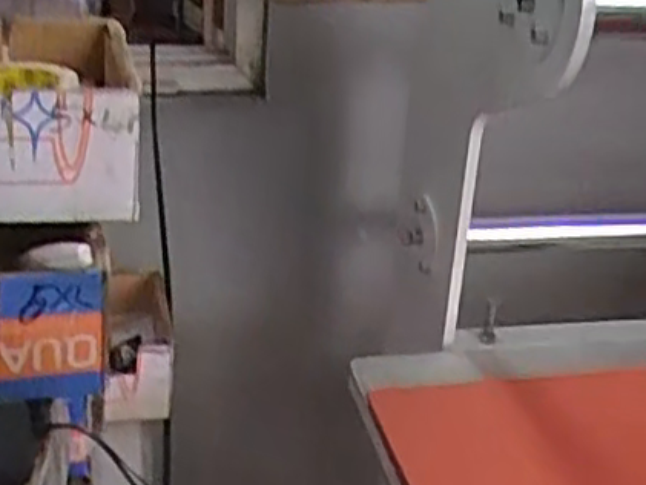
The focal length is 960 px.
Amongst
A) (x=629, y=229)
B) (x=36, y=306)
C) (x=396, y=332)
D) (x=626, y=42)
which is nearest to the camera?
(x=36, y=306)

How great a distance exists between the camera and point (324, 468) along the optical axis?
124.9 centimetres

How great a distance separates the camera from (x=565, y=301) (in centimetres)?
110.5

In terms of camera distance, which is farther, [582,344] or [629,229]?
[582,344]

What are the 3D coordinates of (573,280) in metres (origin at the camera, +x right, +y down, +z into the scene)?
(0.273, 0.041, 1.056)

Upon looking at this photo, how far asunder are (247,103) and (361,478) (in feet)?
1.747

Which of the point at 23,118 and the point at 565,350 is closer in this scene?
the point at 23,118

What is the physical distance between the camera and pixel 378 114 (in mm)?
1091

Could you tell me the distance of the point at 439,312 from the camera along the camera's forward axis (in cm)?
106.4

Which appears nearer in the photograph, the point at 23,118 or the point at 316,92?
the point at 23,118

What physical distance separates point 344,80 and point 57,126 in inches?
23.10

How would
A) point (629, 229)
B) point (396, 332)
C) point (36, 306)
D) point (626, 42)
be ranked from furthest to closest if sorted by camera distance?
point (396, 332) → point (629, 229) → point (626, 42) → point (36, 306)

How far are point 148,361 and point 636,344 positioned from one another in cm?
59.4

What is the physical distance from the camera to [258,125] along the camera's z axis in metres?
1.012

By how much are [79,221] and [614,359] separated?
0.806m

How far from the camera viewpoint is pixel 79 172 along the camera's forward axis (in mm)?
537

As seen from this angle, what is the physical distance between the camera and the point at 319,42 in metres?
1.036

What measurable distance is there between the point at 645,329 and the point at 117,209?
30.98 inches

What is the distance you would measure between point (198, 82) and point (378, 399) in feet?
1.482

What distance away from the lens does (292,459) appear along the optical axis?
1236 millimetres

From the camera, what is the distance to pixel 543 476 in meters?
0.713

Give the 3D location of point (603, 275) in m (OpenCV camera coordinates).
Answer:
(0.313, 0.037, 1.079)

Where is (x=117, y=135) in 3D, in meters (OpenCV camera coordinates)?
(-0.115, -0.059, 0.533)
